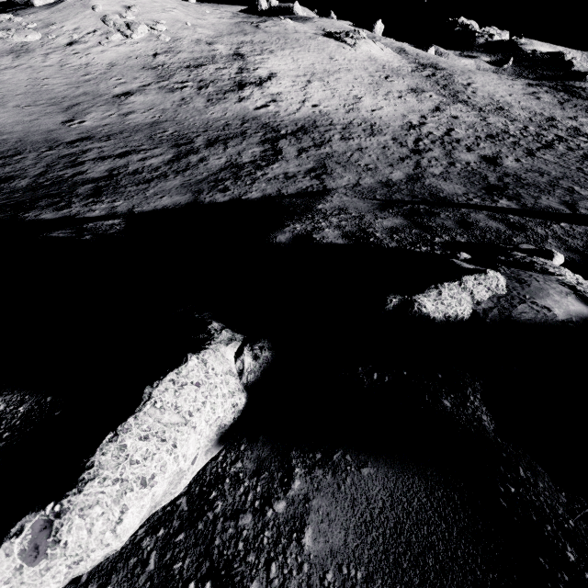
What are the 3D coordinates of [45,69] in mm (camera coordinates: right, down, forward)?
(-15427, -13944, 18250)

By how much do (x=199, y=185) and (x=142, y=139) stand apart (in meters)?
5.85

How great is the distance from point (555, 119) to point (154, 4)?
3616cm

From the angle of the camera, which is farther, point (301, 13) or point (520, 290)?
point (301, 13)

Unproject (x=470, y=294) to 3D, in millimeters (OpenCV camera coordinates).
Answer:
(1444, 4, 2400)

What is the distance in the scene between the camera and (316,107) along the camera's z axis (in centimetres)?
1845

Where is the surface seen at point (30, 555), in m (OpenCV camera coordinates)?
(-0.64, 0.64, 0.72)

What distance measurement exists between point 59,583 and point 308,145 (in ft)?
47.5

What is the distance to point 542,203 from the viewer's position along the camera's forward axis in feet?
27.1

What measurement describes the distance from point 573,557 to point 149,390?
182 centimetres

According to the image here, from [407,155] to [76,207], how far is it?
12.2 metres

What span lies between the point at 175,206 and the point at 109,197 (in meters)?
1.97

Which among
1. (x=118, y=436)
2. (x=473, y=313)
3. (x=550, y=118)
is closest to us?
(x=118, y=436)

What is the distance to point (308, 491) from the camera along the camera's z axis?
4.58ft

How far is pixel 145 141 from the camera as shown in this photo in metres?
12.4

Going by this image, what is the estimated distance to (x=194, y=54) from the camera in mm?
22891

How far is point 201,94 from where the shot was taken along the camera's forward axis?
17.8 meters

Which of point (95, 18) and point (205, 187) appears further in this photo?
point (95, 18)

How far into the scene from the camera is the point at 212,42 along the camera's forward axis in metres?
25.7

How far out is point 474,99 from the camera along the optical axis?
25688 mm

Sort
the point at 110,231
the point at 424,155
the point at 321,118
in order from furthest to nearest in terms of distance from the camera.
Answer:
1. the point at 321,118
2. the point at 424,155
3. the point at 110,231

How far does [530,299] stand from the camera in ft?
7.87

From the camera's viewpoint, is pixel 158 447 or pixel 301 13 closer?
pixel 158 447
